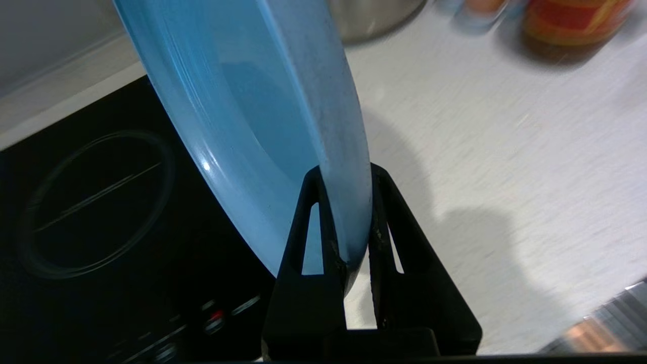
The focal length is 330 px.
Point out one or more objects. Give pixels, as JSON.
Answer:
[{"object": "cooktop", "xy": [90, 212]}]

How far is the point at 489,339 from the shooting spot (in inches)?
9.38
